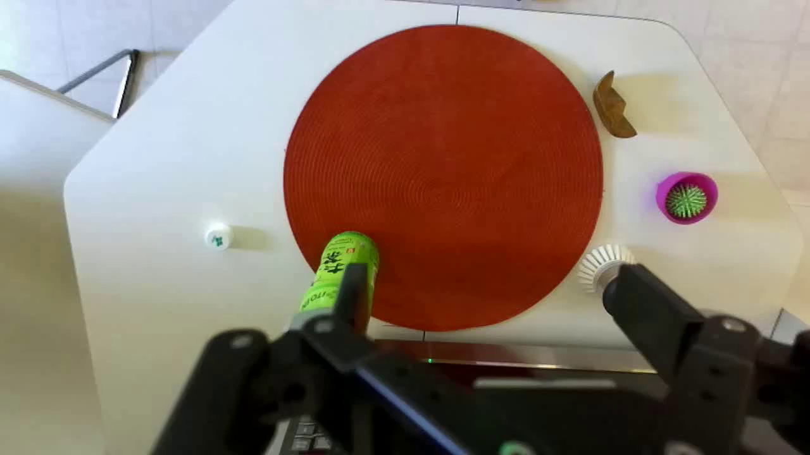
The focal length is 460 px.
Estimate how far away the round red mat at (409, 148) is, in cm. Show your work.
True span ~ 37.3 cm
Edges: (322, 81), (569, 271)
Span in the image = sqrt((569 - 322)**2 + (271 - 81)**2) = 312 px
Distance = focal length * true span / span in the image = 460 * 37.3 / 312 = 55.0 cm
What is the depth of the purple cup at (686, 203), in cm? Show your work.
True span ~ 5.9 cm
Edges: (686, 172), (686, 224)
Span in the image = 224 - 172 = 52 px
Distance = focal length * true span / span in the image = 460 * 5.9 / 52 = 52.2 cm
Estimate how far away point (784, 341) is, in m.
0.610
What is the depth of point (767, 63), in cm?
118.0
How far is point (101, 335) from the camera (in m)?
0.631
